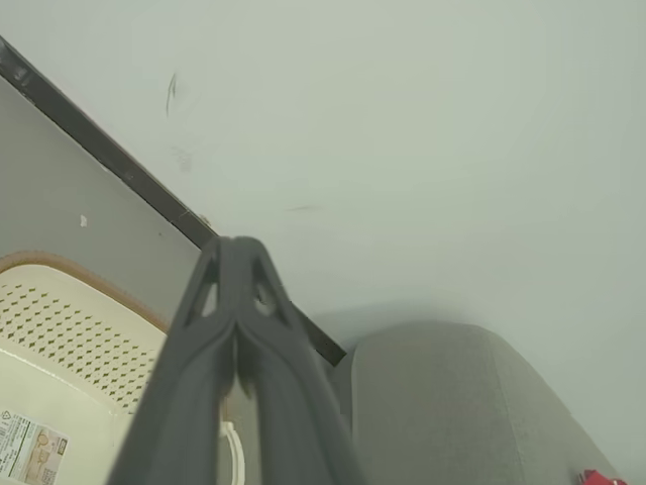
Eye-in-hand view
Input: Tell me how far into the scene the spot at pixel column 430, row 133 sits, measured from the camera.
Output: 24.2 inches
Input: Distance of the spot at pixel column 65, row 478 from the lens?
Output: 18.7 inches
Input: depth of the spot at pixel column 394, row 344
Output: 31.8 inches
Input: Checking: how far is the spot at pixel column 308, row 1 from the spot at pixel column 530, row 36?
Output: 9.1 inches
